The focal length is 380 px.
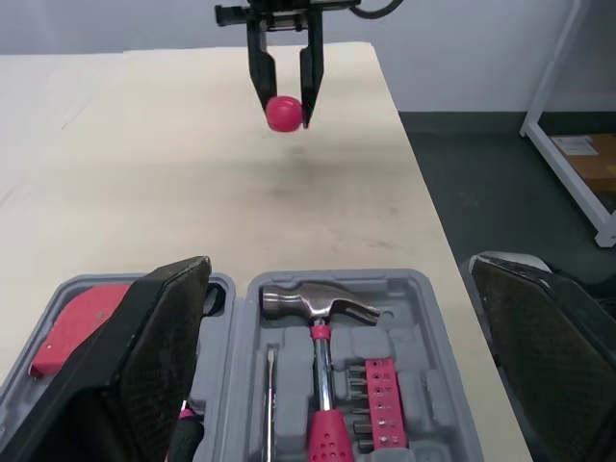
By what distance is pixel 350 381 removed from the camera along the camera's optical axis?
0.676 ft

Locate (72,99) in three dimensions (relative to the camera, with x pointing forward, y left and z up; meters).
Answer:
(0.476, 0.307, 0.171)

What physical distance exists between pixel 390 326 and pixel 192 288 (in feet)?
0.563

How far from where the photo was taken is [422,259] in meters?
0.281

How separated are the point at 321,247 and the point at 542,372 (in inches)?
8.70

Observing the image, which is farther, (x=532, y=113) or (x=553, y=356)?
(x=532, y=113)

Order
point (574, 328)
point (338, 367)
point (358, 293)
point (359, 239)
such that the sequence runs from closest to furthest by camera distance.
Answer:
point (574, 328) → point (338, 367) → point (358, 293) → point (359, 239)

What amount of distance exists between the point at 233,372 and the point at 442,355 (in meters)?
0.116

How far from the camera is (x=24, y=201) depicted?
335mm

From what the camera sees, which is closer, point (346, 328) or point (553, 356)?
point (553, 356)

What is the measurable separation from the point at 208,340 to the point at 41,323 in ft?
0.339

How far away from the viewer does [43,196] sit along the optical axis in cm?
33.9

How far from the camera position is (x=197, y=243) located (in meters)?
0.293

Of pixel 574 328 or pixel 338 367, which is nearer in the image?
pixel 574 328

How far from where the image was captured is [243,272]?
0.272 m

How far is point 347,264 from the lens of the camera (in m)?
0.278

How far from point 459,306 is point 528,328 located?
0.184 meters

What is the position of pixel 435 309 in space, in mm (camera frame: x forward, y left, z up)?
(231, -77, -47)

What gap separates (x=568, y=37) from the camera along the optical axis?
1.235 metres

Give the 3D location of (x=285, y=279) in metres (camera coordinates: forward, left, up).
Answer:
(0.247, 0.017, -0.031)

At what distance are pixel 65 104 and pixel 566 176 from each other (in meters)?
1.399

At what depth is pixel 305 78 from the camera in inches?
10.99

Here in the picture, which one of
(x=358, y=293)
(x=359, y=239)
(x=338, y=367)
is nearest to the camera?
(x=338, y=367)
